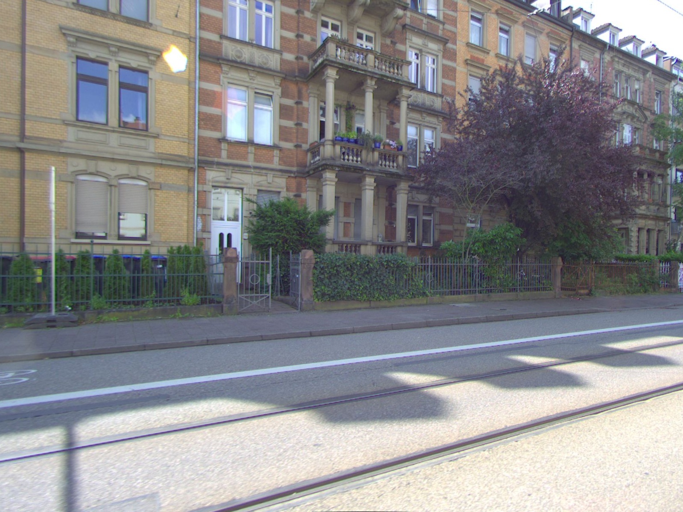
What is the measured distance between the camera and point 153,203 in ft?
49.3

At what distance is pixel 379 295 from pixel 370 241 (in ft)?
15.9

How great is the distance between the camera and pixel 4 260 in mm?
10312

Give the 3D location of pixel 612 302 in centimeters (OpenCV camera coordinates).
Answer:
(966, 160, 1444)

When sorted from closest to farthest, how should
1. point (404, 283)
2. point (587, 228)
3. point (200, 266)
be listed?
1. point (200, 266)
2. point (404, 283)
3. point (587, 228)

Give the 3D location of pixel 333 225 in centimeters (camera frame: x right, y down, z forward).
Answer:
(-33, -126, 1846)

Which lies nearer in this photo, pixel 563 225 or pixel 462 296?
pixel 462 296

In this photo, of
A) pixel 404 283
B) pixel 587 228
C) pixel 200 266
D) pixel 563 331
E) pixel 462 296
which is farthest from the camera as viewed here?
pixel 587 228

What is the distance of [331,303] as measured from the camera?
11633 mm

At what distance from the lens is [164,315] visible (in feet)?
31.0

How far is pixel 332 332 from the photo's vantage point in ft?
27.9

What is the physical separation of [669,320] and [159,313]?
12.4 meters

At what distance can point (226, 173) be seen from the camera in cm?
1624

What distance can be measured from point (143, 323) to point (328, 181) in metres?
9.02

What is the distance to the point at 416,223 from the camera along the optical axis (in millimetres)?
20522

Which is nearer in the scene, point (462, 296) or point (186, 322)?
point (186, 322)

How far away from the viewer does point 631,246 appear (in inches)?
1028

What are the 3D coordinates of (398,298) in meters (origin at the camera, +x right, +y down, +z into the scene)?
(1.75, 1.24, 12.69)

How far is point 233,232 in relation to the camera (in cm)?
1679

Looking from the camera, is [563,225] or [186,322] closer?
[186,322]

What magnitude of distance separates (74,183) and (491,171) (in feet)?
44.5

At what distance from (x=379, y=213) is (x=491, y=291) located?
21.4 feet

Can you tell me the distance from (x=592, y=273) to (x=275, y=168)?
46.8 feet
